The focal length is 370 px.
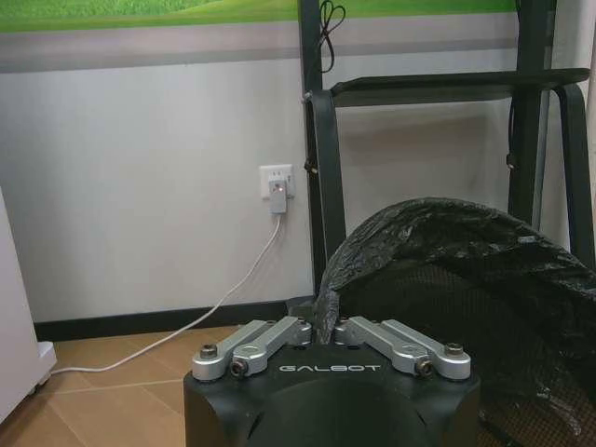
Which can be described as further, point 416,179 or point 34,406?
point 416,179

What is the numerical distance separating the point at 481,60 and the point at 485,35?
0.058 metres

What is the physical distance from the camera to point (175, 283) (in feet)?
3.283

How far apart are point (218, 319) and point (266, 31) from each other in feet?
2.485

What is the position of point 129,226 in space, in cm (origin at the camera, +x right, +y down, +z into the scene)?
(-44.1, -0.8, 95.6)

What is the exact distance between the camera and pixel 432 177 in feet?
3.270

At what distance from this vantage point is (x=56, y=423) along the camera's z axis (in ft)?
2.288

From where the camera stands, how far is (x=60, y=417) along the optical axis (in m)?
0.711

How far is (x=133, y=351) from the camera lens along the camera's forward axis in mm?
925

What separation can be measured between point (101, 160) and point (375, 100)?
26.70 inches

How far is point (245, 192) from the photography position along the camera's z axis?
3.149 ft

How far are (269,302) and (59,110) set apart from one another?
2.346 ft

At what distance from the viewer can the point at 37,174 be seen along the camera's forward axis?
907 mm

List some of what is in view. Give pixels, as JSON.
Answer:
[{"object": "trash bin", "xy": [447, 280]}]

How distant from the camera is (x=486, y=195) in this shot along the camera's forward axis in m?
1.022

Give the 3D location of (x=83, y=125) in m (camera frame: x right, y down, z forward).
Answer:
(-0.526, -0.256, 0.890)

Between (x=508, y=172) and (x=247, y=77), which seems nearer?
(x=247, y=77)

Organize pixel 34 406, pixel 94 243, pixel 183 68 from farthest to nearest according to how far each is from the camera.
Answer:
pixel 94 243
pixel 183 68
pixel 34 406
